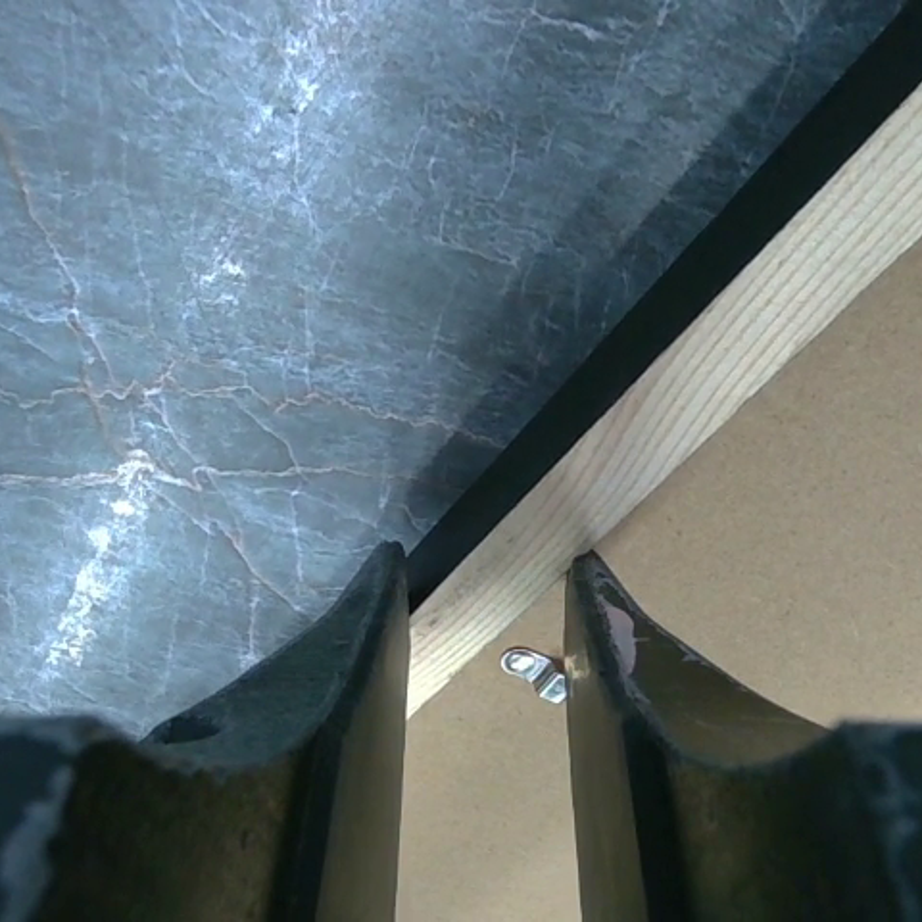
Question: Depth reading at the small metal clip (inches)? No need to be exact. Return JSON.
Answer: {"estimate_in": 7}

